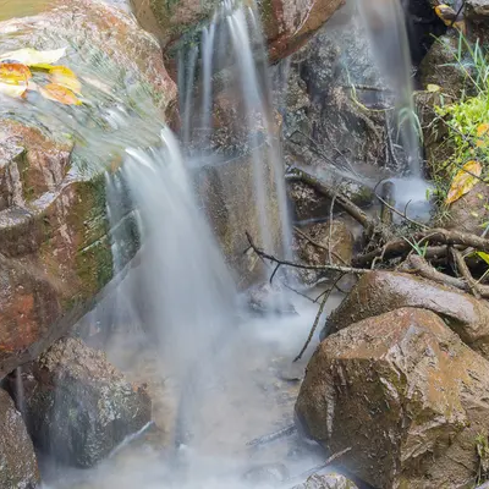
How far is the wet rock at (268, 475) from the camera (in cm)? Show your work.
Endpoints: (243, 474), (288, 474)
Real size ≈ 23.4 cm
Apparent size = 288 - 243 = 45 px
Focal length ≈ 670 px
Depth = focal length · real size / apparent size = 670 · 23.4 / 45 = 348.4 cm
